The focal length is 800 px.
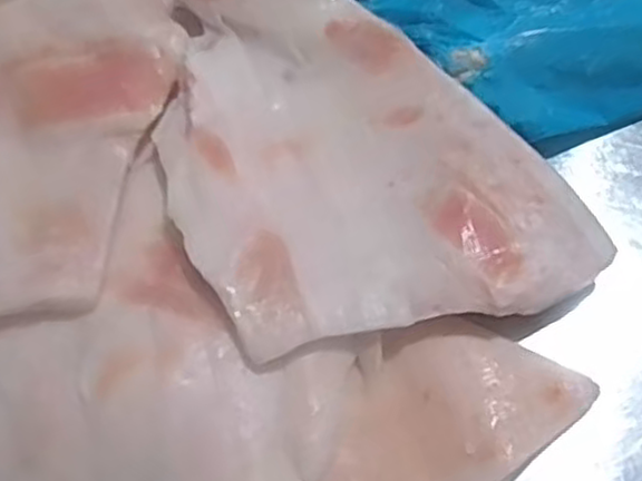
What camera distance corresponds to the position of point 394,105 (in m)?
0.561

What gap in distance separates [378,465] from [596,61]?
1.053 ft

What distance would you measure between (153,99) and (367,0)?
0.556ft

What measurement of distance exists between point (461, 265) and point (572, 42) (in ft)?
0.608

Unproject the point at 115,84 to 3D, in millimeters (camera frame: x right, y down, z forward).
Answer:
(-138, -109, 575)

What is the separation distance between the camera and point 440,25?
563 mm

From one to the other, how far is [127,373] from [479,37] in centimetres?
32.1

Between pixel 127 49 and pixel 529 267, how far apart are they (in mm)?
317

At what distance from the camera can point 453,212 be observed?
530 millimetres

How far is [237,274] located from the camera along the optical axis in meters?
0.516

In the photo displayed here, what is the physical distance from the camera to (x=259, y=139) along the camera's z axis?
56.3 centimetres

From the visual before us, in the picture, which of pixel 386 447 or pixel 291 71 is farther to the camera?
pixel 291 71

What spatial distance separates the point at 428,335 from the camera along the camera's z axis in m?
0.550

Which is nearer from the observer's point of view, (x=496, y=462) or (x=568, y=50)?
(x=496, y=462)

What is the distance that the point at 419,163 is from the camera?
546mm

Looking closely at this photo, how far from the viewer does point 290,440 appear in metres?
0.504

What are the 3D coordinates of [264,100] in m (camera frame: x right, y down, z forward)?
(-0.038, -0.099, 0.574)

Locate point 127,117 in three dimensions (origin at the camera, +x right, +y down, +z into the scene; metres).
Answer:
(-0.129, -0.085, 0.572)

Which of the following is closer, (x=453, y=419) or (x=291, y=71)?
(x=453, y=419)

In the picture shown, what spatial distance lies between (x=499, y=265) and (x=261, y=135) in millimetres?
188

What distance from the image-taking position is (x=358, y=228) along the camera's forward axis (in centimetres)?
53.7
